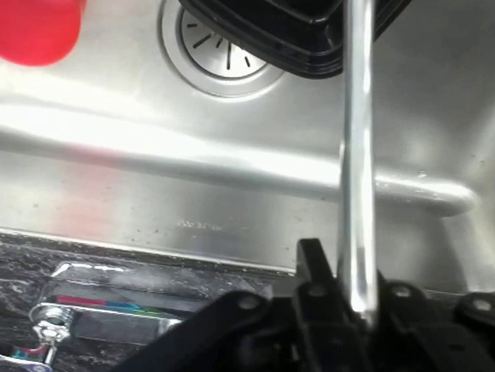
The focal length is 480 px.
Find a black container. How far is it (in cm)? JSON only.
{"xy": [275, 14], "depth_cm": 35.3}
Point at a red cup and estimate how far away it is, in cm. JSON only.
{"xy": [18, 9], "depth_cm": 30.9}
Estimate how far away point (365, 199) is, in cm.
14.0
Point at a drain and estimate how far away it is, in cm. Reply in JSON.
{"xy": [217, 67], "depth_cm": 41.8}
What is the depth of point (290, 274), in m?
0.399
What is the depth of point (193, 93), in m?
0.431
